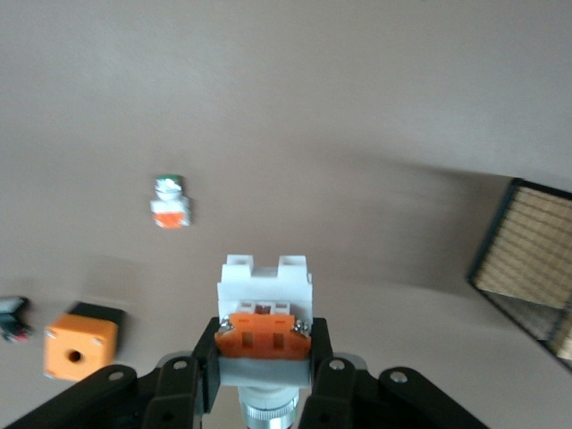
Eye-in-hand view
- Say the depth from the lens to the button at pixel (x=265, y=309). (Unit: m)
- 0.145 meters
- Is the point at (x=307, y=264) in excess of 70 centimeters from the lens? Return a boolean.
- False
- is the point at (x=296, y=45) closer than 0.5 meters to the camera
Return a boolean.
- True
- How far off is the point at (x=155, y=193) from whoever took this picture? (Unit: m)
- 0.449 meters
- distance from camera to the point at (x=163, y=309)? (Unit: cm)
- 49.8 centimeters
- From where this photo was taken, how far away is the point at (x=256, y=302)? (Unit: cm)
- 14.6 centimeters
